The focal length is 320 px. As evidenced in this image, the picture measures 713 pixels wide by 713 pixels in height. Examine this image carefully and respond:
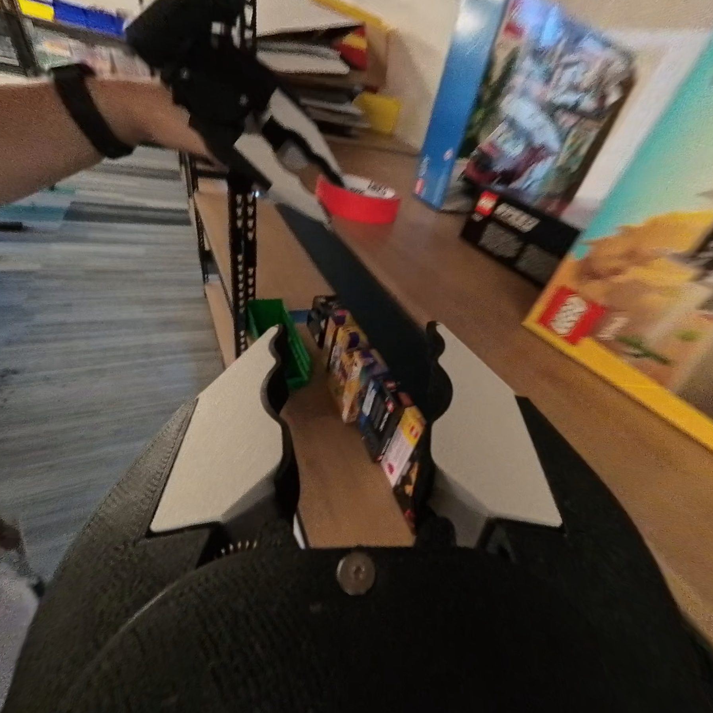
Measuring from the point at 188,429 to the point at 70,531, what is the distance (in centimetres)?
143.1

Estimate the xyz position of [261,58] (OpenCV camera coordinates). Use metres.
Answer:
(-0.194, -0.618, 0.654)

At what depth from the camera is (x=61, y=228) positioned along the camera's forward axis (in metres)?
2.450

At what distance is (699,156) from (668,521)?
0.165m

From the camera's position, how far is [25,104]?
0.789ft

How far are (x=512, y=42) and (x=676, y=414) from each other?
41.3cm

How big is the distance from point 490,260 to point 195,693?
0.360 m

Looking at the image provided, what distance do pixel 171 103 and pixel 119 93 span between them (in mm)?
39

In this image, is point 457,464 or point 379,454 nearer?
point 457,464

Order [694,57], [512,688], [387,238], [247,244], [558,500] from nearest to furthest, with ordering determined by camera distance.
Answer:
[512,688], [558,500], [387,238], [694,57], [247,244]

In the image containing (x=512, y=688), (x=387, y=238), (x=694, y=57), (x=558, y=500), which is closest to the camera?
(x=512, y=688)

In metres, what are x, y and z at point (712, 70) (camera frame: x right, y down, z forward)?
(0.159, -0.128, 0.137)

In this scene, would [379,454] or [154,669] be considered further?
[379,454]

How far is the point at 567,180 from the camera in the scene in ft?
1.656

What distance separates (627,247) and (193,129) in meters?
0.305

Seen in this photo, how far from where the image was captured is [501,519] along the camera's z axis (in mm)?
62

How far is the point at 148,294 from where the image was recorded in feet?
6.798

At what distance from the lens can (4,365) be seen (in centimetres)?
147.7

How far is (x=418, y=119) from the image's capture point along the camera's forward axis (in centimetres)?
103.5

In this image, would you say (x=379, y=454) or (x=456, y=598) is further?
(x=379, y=454)

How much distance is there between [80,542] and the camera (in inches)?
2.35

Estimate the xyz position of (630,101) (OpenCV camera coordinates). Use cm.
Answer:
(49.7, -46.4, 55.9)

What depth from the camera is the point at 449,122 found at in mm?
400
